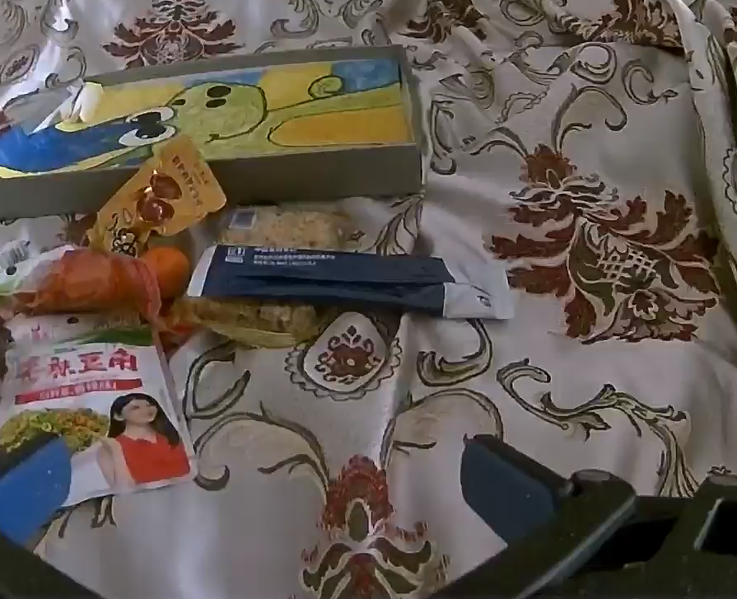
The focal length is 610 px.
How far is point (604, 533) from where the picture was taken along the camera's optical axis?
7.3cm

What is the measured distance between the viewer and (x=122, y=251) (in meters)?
0.364

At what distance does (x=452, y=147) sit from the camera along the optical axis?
0.447 meters

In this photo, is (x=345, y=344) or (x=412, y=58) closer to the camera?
(x=345, y=344)

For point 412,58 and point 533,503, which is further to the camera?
point 412,58

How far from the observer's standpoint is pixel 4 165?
431 mm

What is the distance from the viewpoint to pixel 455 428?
260mm

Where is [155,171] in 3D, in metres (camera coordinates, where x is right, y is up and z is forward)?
(-0.135, 0.082, 0.369)

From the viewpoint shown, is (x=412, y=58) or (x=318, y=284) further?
(x=412, y=58)

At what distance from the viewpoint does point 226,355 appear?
315 mm

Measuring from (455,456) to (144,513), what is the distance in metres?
0.130

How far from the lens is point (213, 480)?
0.243 metres

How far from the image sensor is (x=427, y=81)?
1.675ft

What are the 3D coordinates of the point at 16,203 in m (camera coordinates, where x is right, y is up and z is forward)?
(-0.257, 0.071, 0.394)

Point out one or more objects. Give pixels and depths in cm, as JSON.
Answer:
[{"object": "white pouch", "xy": [91, 408], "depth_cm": 27.0}]

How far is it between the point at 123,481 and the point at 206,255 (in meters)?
0.141

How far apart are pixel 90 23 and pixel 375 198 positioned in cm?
49.1

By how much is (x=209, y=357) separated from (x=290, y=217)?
10.7cm
